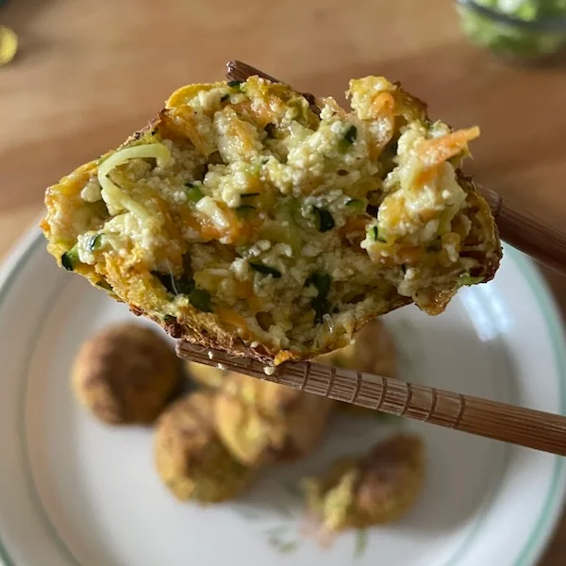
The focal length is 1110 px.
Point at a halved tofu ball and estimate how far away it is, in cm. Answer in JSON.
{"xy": [275, 216], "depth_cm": 12.7}
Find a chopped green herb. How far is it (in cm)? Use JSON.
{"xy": [321, 296], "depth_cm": 12.8}
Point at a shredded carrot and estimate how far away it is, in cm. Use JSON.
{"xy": [445, 146], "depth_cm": 12.0}
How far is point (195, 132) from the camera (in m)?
0.13
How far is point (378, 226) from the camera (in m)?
0.12
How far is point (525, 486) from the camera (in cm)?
18.0
